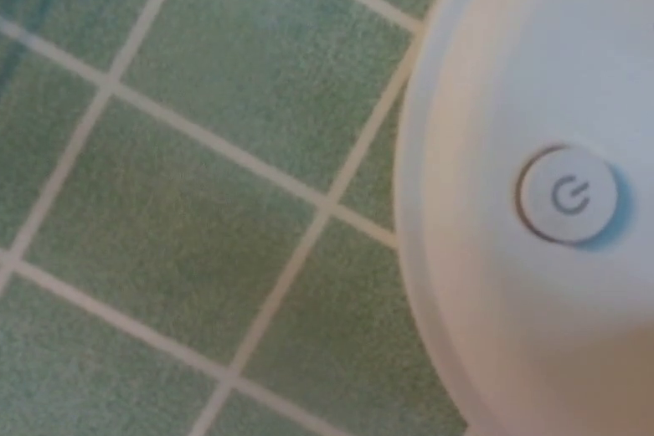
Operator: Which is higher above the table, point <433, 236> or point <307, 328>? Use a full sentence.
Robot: Of point <433, 236> and point <307, 328>, point <433, 236> is higher.
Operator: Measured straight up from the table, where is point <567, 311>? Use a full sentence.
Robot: Measured up from the table, point <567, 311> is at 30 millimetres.
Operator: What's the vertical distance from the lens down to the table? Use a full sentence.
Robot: The lens's height over the table is 147 millimetres.
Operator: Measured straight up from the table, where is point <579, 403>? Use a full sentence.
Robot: Relative to the table, the height of point <579, 403> is 30 millimetres.
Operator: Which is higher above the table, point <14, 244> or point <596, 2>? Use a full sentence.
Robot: Of point <14, 244> and point <596, 2>, point <596, 2> is higher.
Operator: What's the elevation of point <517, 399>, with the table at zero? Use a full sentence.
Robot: Relative to the table, the height of point <517, 399> is 28 millimetres.
